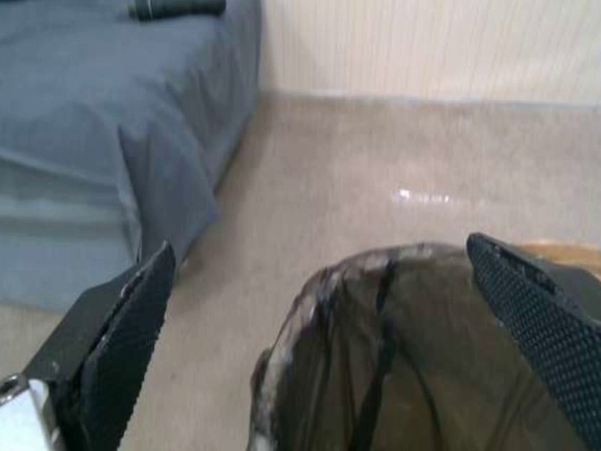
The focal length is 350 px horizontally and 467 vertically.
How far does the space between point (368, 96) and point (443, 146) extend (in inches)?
11.87

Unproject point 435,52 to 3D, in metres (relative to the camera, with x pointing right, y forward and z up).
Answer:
(0.404, 1.053, 0.388)

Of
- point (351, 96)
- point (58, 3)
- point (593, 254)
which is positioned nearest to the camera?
point (593, 254)

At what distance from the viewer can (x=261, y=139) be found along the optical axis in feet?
3.188

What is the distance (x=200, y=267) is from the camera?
663 millimetres

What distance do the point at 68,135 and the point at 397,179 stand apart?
26.31 inches

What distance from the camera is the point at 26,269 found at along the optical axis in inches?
20.96

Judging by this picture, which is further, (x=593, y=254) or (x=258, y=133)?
(x=258, y=133)

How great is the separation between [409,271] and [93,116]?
13.90 inches

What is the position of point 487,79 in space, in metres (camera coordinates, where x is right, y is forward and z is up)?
(0.571, 1.073, 0.334)

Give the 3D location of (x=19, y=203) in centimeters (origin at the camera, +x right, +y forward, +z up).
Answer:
(-36.1, 42.9, 2.1)

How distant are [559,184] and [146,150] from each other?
0.872 meters

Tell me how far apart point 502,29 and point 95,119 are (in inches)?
42.08

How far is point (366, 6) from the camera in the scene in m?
1.012

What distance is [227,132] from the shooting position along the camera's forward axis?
682mm

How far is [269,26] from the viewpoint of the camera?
1.065 meters

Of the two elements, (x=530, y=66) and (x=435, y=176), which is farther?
(x=530, y=66)

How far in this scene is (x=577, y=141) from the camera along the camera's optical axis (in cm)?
93.9

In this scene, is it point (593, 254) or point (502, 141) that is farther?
point (502, 141)

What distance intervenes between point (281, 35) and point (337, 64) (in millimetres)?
189

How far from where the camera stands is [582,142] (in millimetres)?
933

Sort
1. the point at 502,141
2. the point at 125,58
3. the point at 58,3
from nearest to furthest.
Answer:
the point at 125,58 → the point at 58,3 → the point at 502,141

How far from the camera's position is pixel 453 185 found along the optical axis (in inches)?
31.92
